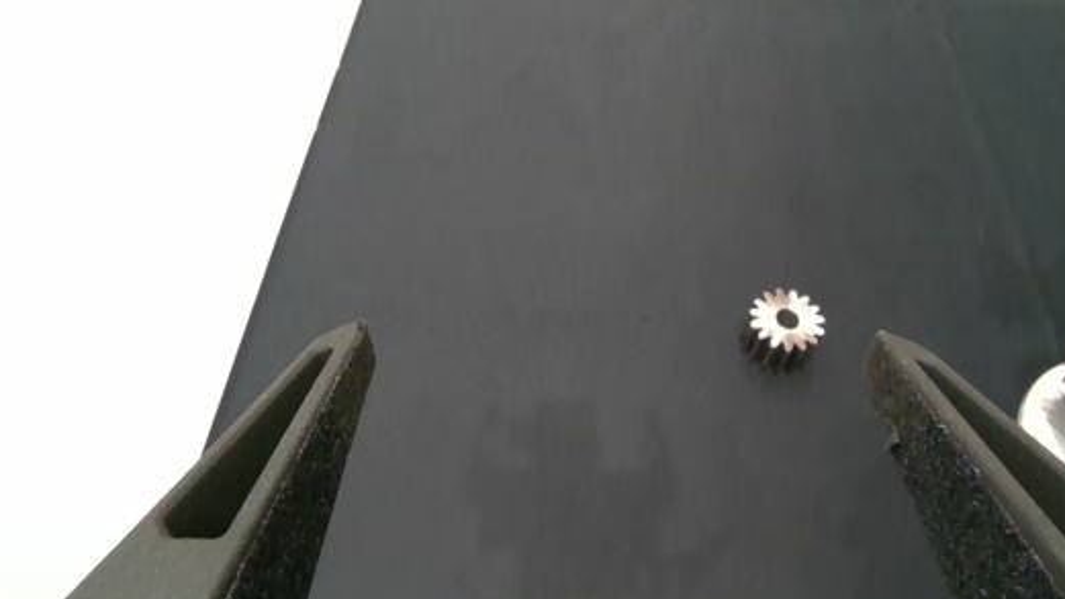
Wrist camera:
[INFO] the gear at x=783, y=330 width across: 4.6cm
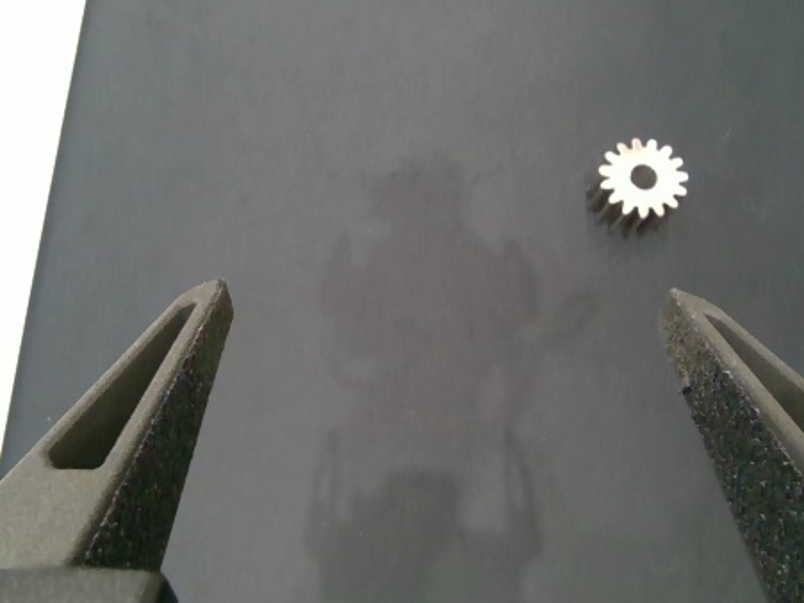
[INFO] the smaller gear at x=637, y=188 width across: 4.6cm
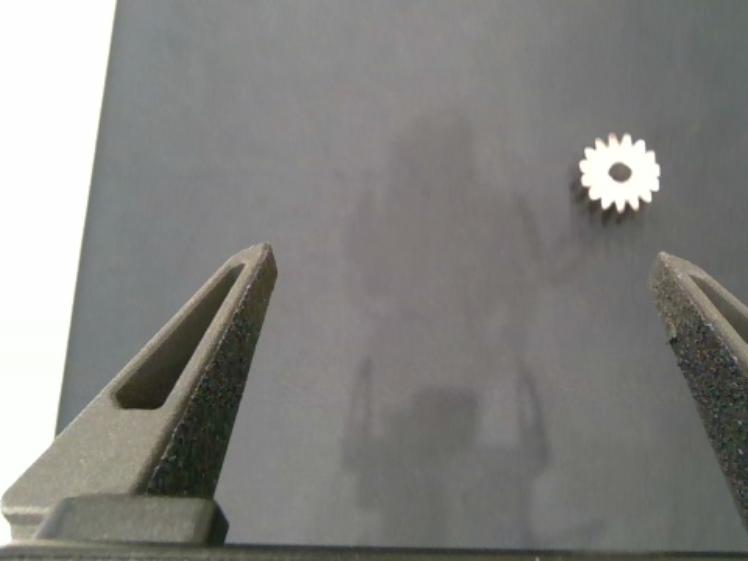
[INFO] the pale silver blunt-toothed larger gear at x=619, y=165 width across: 4.9cm
